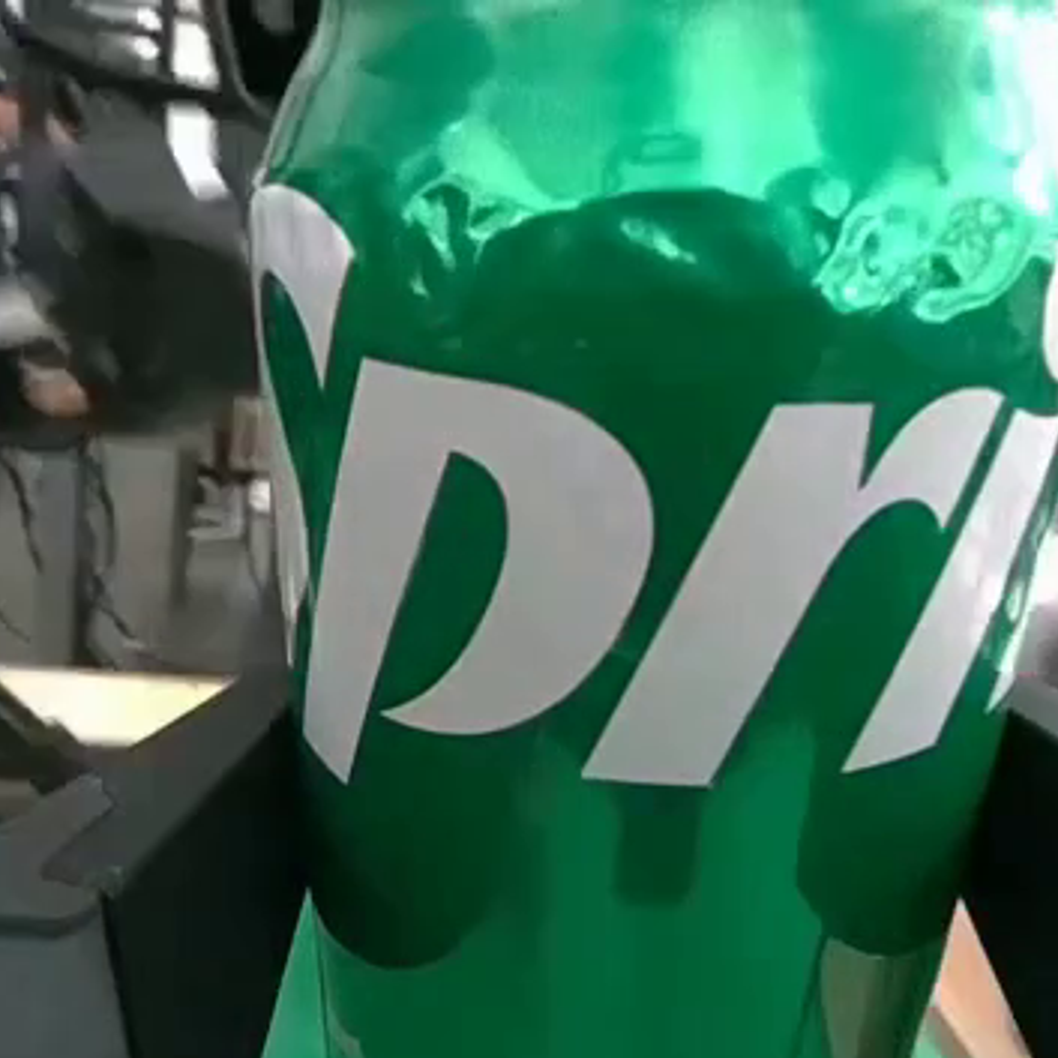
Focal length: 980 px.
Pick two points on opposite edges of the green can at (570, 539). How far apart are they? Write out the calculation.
Real span: about 5.7 cm
Edges: (280, 539), (1035, 539)
Span in pixels = 1035 - 280 = 755 px
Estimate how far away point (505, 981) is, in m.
0.077
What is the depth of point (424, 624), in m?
0.069
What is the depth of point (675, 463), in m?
0.062
